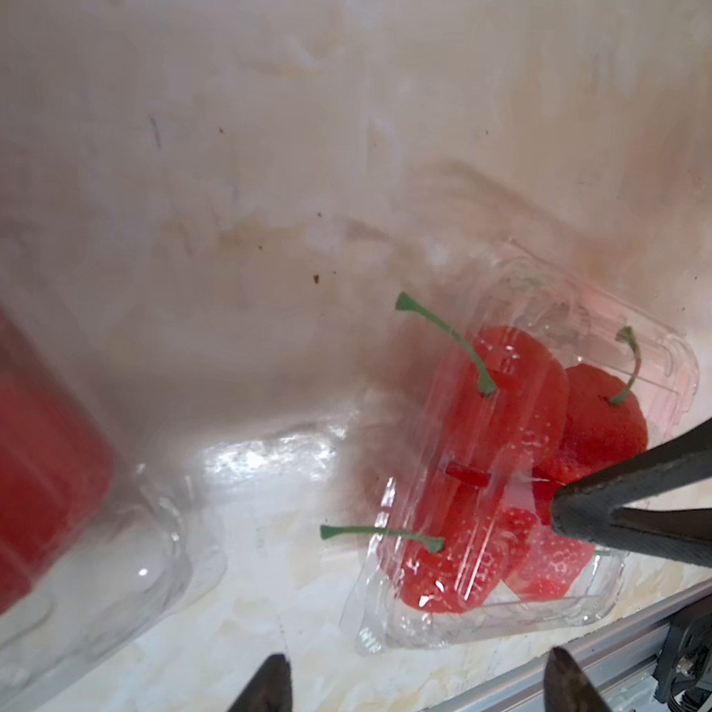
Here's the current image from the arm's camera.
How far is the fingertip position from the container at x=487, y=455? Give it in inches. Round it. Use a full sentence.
The distance separating the container at x=487, y=455 from the fingertips is 2in.

